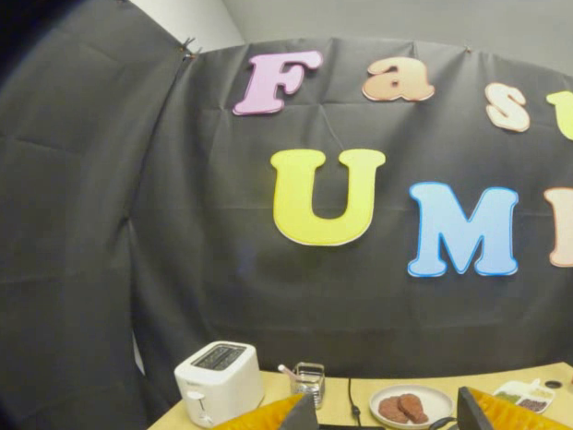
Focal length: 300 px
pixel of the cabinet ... no cabinet in this image
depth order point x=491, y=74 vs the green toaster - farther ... no green toaster in view
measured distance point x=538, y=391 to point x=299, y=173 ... 107 centimetres
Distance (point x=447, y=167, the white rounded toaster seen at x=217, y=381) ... 94 centimetres
